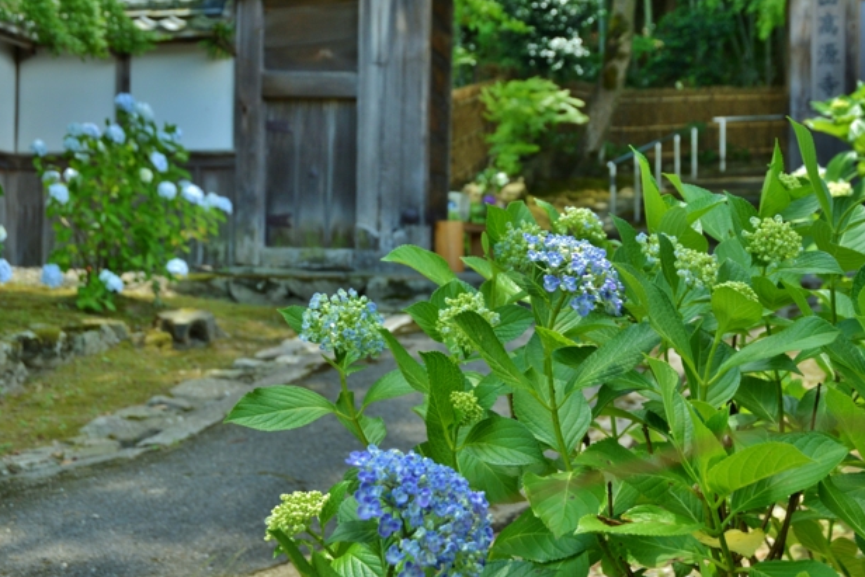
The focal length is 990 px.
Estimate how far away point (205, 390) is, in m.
4.688
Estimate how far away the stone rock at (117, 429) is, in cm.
396.3
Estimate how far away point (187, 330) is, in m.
5.746
